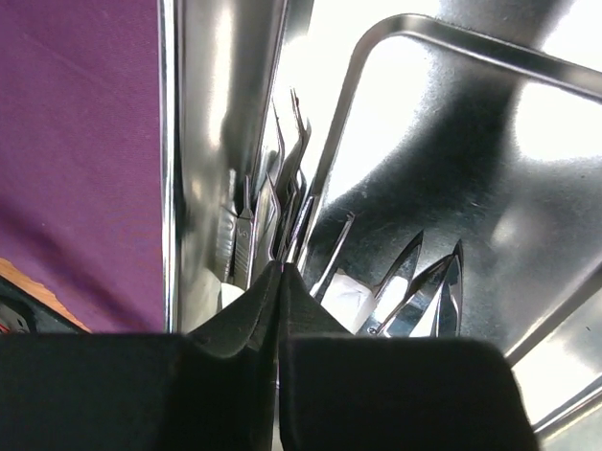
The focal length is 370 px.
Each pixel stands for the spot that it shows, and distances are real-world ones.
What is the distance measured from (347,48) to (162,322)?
0.658ft

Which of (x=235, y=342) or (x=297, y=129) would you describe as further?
(x=297, y=129)

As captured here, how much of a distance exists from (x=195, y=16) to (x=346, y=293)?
10.9cm

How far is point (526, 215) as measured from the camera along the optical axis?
4.28 inches

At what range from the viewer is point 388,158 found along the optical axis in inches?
4.61

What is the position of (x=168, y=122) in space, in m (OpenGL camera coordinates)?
(-0.037, 0.029, -0.103)

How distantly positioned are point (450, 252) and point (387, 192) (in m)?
0.029

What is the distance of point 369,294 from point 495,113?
7.8 cm

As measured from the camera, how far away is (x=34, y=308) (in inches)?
13.50

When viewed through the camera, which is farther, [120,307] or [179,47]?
[120,307]

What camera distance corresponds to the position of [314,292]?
156mm

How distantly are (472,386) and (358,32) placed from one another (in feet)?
0.327

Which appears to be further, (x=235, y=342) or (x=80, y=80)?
(x=80, y=80)

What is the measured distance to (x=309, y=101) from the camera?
0.388ft

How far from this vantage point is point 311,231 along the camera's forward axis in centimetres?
14.2

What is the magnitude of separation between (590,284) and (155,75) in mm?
165

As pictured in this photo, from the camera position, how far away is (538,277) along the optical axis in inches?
4.59

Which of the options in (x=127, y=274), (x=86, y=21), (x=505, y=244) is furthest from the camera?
(x=127, y=274)

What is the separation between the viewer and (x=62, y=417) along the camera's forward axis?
0.029 m

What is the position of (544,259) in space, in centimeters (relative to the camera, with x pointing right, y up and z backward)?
(7.4, -1.0, -11.3)

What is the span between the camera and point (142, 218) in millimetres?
192

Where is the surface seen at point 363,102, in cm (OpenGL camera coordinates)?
(1.9, 3.7, -11.2)

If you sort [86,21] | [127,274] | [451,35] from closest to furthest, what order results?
[451,35]
[86,21]
[127,274]
